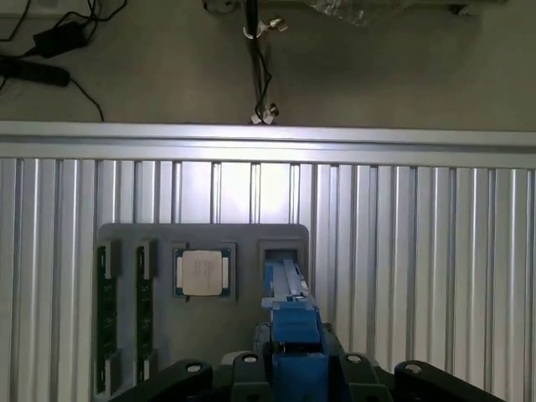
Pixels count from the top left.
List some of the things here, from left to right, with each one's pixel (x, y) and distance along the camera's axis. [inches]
- black power adapter: [65, 38]; 46.4 in
- green RAM stick: [106, 284]; 12.0 in
- green RAM stick: [146, 255]; 11.7 in
- gray plastic tray: [207, 329]; 12.6 in

